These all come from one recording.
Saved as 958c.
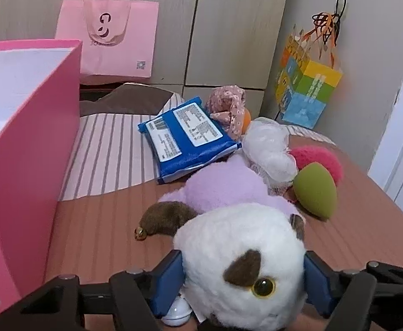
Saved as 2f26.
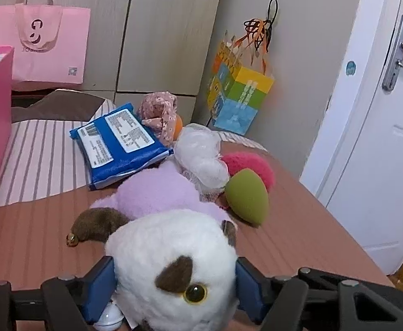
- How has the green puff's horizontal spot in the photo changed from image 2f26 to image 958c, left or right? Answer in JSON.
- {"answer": "right"}
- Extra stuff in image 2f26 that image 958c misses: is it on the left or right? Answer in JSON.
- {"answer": "right"}
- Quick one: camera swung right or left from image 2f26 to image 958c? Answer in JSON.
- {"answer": "left"}
